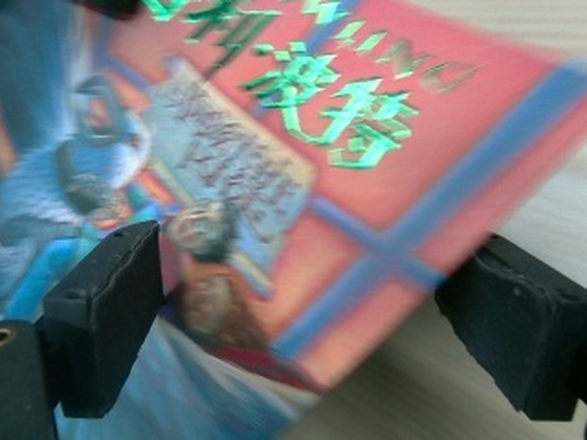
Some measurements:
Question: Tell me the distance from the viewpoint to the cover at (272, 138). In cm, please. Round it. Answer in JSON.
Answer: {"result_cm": 11}

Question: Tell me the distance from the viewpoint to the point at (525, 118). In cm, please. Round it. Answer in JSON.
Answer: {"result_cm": 9}

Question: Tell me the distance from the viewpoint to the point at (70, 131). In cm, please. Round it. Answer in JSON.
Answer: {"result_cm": 14}

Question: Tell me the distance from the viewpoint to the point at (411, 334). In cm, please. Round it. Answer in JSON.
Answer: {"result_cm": 14}

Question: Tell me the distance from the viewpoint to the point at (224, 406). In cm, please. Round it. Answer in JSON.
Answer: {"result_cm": 9}

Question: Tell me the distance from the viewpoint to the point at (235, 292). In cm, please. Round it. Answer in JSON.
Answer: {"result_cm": 10}

